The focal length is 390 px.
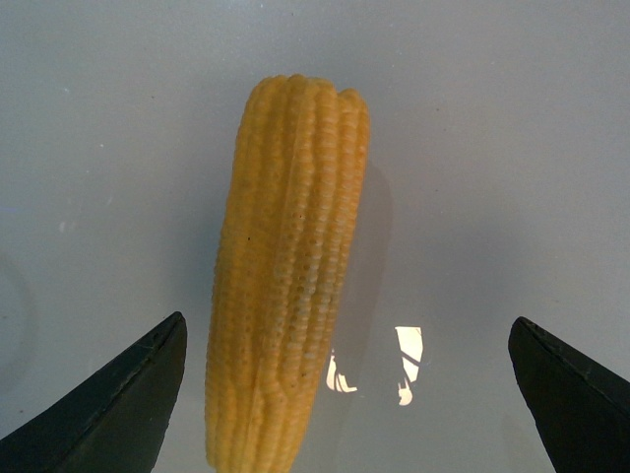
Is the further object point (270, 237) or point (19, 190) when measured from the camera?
point (19, 190)

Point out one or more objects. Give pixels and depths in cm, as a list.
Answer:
- corn (290,266): 13.2 cm

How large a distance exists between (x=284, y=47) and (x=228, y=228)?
0.099 metres

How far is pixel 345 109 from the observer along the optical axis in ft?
0.450

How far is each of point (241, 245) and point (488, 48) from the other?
146mm

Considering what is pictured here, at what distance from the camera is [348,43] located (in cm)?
18.4

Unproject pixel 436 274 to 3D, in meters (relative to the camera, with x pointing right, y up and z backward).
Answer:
(0.055, -0.015, -0.179)

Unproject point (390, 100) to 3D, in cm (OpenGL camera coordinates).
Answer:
(3.5, 6.6, -18.2)

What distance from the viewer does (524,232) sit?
6.97 inches

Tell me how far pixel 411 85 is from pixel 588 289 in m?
0.123

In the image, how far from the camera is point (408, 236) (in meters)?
0.180

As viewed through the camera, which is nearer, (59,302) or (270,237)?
(270,237)

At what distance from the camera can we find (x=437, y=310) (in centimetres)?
17.9

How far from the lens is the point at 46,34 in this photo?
197 mm

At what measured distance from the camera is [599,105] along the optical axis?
176 millimetres

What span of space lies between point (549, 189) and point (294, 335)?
13.4cm

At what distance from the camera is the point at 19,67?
197 mm
